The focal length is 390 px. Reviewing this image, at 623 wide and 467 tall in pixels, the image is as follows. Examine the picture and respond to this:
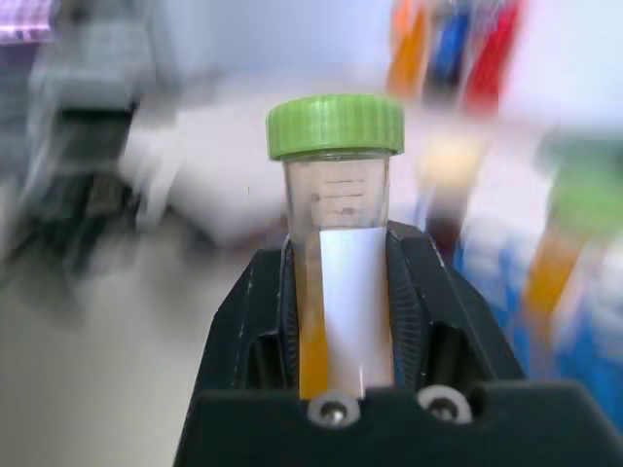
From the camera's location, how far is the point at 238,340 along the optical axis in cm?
6.5

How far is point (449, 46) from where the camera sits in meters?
0.726

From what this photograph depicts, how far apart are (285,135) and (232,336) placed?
0.042 meters

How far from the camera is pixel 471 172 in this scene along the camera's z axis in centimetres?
19.5

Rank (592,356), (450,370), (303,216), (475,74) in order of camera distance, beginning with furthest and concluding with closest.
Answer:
(475,74) → (592,356) → (303,216) → (450,370)

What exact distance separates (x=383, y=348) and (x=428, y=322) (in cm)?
2.9

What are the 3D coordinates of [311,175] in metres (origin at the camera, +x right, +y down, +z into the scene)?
(0.001, -0.012, 0.084)

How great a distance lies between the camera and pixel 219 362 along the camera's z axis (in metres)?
0.062

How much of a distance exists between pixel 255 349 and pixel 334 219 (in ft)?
0.111

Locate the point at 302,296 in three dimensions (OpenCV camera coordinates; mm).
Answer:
(-1, 15, 91)

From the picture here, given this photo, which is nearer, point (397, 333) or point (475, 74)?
point (397, 333)

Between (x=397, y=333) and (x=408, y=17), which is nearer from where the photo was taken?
(x=397, y=333)

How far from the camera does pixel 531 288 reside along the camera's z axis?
7.89 inches

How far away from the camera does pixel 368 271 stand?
8.8 cm

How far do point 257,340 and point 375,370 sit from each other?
0.037 m

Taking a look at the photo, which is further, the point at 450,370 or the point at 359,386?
the point at 359,386

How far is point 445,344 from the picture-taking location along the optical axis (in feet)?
0.218

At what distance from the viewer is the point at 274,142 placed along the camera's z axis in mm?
85

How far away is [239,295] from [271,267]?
11 millimetres

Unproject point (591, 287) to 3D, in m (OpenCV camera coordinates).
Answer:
(0.129, 0.025, 0.173)

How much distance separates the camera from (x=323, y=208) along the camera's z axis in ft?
0.280

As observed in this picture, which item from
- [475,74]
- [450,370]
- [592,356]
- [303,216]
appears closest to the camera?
[450,370]

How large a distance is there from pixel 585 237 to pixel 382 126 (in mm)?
137
